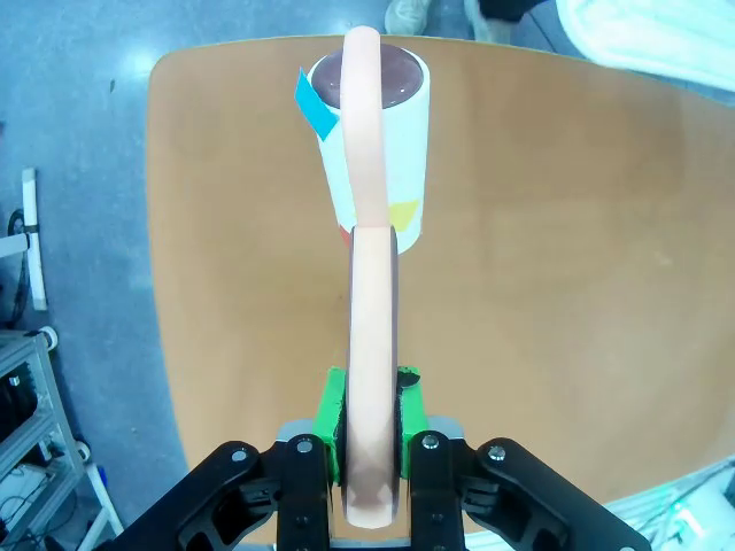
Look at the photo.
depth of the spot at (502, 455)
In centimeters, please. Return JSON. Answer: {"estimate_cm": 9.8}
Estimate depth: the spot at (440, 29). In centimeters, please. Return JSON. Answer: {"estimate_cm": 104.2}
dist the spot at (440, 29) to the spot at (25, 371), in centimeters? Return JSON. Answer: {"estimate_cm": 178.0}
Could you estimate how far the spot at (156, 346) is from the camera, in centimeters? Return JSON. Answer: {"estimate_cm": 123.3}
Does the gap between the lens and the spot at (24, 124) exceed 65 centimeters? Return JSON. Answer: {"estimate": true}
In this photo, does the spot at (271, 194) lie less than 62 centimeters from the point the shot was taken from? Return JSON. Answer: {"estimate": true}
